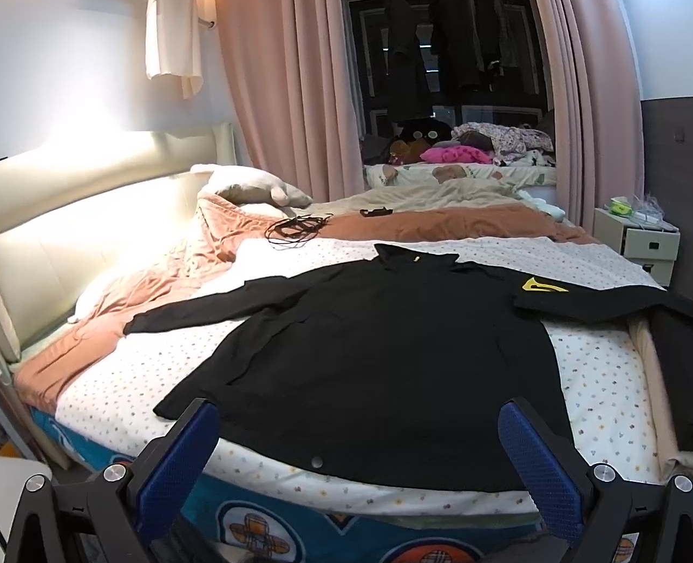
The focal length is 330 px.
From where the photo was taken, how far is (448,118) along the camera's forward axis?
8.385 ft

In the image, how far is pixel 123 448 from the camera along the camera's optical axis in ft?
1.317

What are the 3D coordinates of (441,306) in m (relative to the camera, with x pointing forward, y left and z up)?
(0.653, -0.191, -0.048)

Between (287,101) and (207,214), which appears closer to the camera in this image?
(207,214)

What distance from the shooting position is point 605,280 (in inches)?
25.83

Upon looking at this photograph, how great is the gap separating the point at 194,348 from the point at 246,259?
575 millimetres

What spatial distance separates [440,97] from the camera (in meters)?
2.459

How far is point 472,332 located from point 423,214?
69.3 centimetres

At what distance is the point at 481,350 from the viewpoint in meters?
0.492

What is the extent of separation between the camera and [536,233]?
0.996 metres

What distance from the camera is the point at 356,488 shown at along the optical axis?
1.044ft

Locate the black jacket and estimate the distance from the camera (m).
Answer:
[385,361], 0.504 m

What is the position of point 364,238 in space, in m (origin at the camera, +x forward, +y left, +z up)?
(1.156, -0.061, 0.150)

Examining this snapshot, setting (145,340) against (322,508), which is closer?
(322,508)

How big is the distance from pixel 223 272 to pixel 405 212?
0.691 meters

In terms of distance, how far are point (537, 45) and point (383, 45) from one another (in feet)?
4.515

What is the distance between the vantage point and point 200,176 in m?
1.496

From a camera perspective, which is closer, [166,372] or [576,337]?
[576,337]
